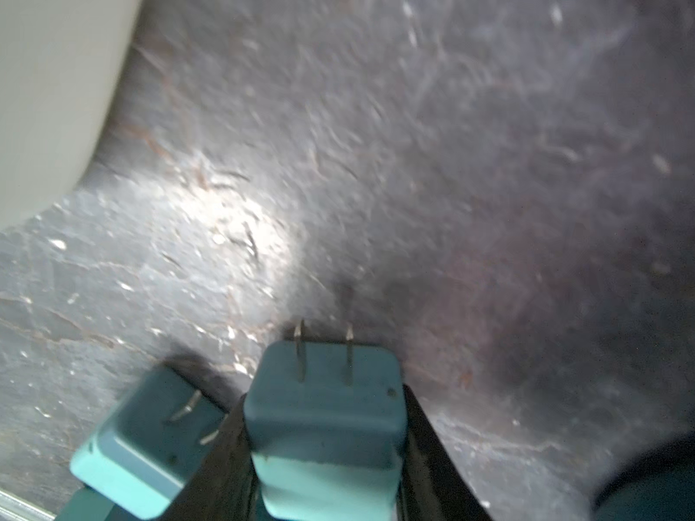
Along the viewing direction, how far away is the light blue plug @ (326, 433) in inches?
Looks like 2.9 inches.
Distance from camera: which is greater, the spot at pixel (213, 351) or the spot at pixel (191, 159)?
It's the spot at pixel (213, 351).
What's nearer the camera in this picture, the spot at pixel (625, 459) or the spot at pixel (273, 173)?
The spot at pixel (273, 173) is the nearer one.
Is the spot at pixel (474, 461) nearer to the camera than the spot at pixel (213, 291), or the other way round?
I'd say the spot at pixel (213, 291).
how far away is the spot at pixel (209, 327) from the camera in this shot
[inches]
Roughly 3.8 inches from the viewpoint.
